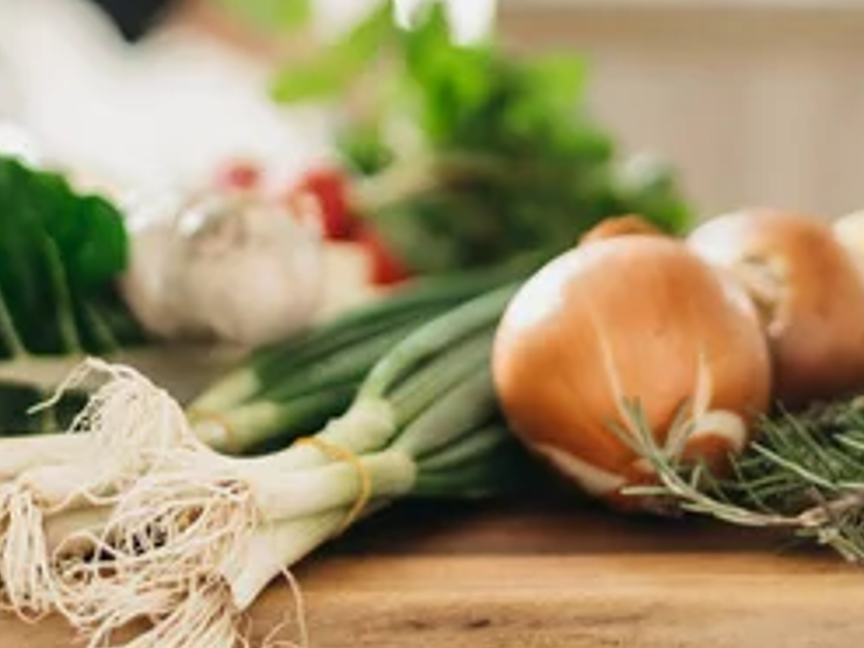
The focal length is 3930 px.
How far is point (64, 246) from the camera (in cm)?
127.9
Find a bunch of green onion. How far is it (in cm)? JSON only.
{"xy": [211, 506], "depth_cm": 110.1}
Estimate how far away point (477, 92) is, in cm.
154.4
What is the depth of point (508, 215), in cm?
152.3
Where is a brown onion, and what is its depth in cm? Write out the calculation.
Pixel: (631, 362)
Edge pixels: (494, 369), (767, 355)
Apparent span = √((767 - 494)² + (369 - 355)²) = 273 px
Actual span ≈ 8.2 cm
Depth = focal length × actual span / apparent span = 3930 × 8.2 / 273 = 118.0 cm
